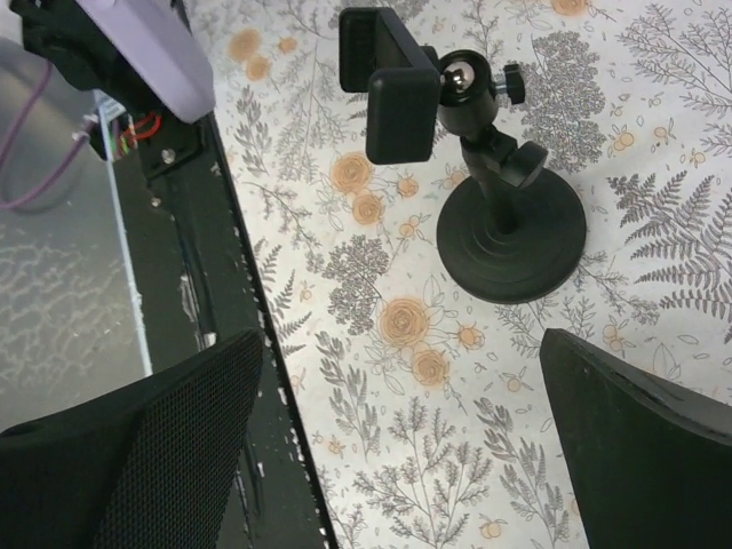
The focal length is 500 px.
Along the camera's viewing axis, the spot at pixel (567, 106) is 0.389 m out.
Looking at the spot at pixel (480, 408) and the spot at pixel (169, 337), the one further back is the spot at pixel (169, 337).
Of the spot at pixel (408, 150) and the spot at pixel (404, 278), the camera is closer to the spot at pixel (408, 150).
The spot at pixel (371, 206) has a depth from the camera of 0.433 m.
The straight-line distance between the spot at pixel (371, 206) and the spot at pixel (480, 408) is 0.193 m.
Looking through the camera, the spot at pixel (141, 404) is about 0.091 m away.
